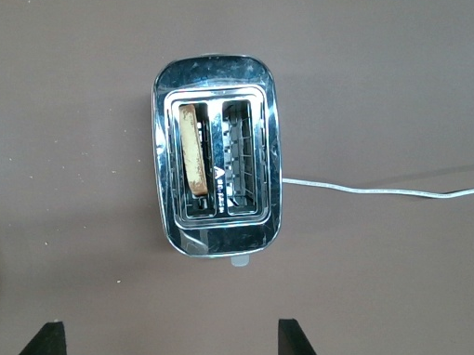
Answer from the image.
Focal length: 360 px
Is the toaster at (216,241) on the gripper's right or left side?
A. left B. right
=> B
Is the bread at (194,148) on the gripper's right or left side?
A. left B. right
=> B
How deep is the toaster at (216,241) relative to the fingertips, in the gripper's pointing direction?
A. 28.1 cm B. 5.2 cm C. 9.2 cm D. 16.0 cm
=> A
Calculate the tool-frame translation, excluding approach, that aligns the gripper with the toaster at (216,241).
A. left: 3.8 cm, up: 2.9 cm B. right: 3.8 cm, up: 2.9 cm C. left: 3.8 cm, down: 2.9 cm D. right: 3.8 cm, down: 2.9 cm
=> D
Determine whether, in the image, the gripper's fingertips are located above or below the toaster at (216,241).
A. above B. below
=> B
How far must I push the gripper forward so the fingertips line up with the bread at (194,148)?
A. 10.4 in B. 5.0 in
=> A
